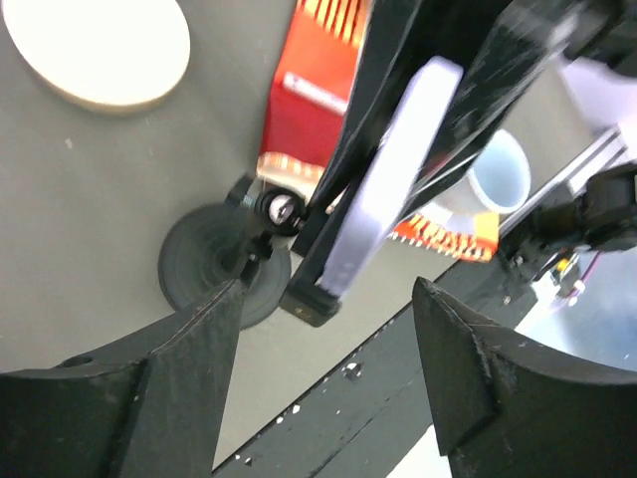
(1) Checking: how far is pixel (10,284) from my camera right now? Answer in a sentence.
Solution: From the viewpoint of this photo, pixel (10,284) is 10.8 inches away.
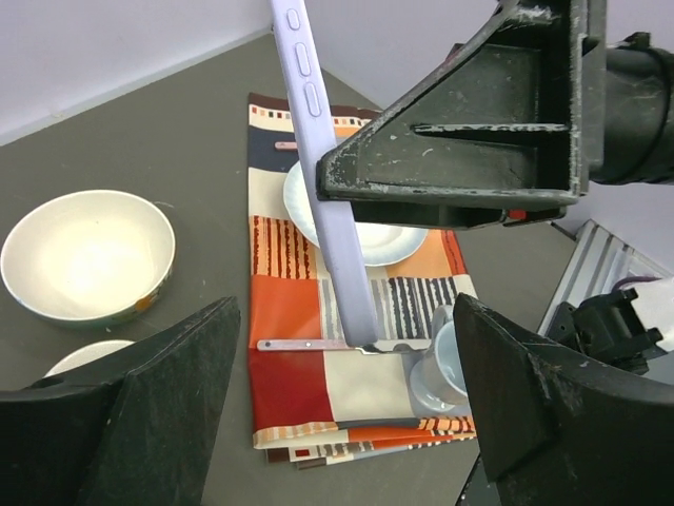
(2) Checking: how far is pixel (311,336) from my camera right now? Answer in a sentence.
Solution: From the viewpoint of this photo, pixel (311,336) is 19.2 inches away.
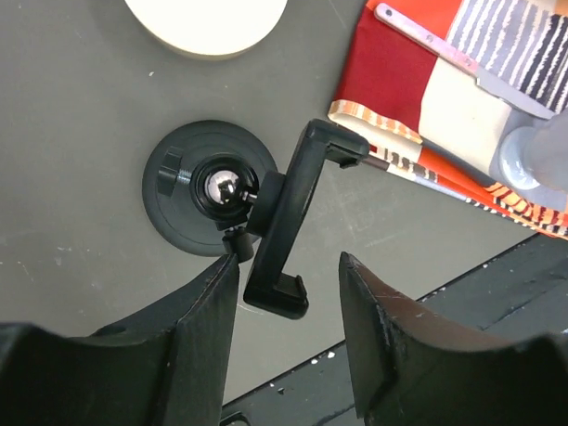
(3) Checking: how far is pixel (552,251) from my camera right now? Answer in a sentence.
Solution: From the viewpoint of this photo, pixel (552,251) is 15.4 inches away.
